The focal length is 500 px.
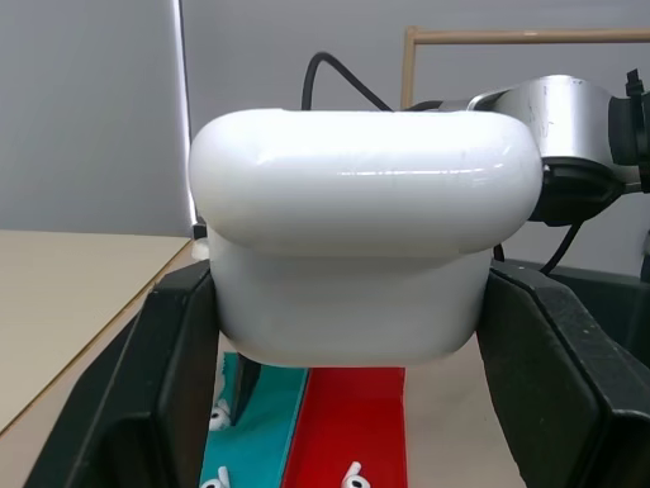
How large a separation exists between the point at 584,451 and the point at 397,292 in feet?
0.115

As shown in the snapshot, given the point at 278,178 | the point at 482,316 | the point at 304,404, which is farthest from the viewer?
the point at 304,404

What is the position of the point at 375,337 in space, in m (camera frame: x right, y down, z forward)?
(0.009, 0.017, 0.091)

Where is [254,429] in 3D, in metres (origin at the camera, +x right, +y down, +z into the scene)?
(-0.049, 0.128, 0.339)

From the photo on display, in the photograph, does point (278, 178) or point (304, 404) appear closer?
point (278, 178)

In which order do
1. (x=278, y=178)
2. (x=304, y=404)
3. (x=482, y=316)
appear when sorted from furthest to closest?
(x=304, y=404), (x=482, y=316), (x=278, y=178)

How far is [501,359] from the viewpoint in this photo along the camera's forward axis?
0.291 feet

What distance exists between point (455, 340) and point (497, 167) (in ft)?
0.115

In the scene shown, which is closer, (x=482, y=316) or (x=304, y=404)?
(x=482, y=316)

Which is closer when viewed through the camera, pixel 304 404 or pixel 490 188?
pixel 490 188

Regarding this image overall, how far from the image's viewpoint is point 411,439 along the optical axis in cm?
35.1

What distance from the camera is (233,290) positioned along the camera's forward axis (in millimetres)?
88

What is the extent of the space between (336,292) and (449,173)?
2.7cm

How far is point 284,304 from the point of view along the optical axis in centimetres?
8.7

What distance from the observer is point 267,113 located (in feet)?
0.256

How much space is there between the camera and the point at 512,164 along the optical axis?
2.91 inches

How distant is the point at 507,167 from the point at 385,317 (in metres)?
0.032

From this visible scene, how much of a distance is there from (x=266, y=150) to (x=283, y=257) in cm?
1.9

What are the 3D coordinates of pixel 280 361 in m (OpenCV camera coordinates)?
(-0.008, 0.022, 0.094)

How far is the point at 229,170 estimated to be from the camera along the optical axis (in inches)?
2.84

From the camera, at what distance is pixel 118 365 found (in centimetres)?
6.4

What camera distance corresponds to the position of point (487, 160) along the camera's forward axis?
7.3 cm
